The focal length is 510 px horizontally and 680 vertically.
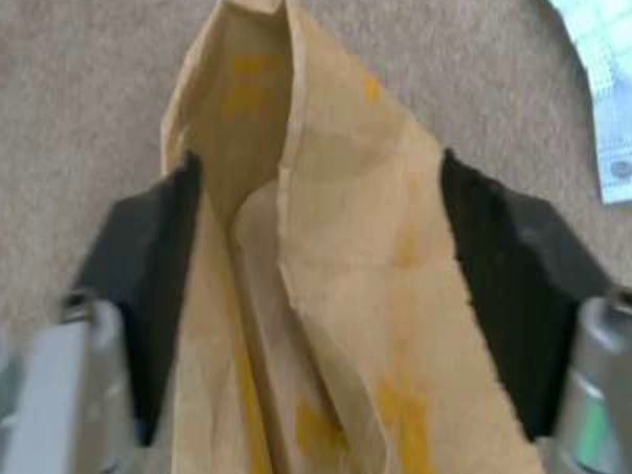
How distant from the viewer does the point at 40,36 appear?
10.27 inches

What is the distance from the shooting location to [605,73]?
0.699 ft

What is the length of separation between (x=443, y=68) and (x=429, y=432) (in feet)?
0.400

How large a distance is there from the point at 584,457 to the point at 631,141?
0.153 meters

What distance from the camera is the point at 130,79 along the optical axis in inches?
9.82

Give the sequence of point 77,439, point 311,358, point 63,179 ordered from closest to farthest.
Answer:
point 77,439
point 311,358
point 63,179

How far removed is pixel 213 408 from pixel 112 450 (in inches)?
2.77

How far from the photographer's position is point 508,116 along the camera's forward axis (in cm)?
22.4

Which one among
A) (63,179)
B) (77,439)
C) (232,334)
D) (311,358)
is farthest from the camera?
(63,179)

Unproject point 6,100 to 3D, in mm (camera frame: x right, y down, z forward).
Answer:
(-163, -54, 254)

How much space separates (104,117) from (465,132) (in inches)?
6.80

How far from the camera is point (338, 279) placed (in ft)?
0.634

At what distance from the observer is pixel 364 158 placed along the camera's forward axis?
192 millimetres

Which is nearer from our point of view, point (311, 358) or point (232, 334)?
point (232, 334)

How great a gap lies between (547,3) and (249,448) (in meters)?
0.196

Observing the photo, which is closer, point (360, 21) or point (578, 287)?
point (578, 287)

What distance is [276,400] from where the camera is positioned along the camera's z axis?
0.635 ft

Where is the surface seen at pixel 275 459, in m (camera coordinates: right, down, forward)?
(-0.015, 0.061, 0.189)

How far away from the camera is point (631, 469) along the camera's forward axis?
0.078 metres

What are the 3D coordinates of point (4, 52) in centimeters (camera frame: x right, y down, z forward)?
(-16.9, -7.5, 26.1)

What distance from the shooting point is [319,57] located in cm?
16.6

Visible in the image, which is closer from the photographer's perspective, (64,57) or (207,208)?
(207,208)
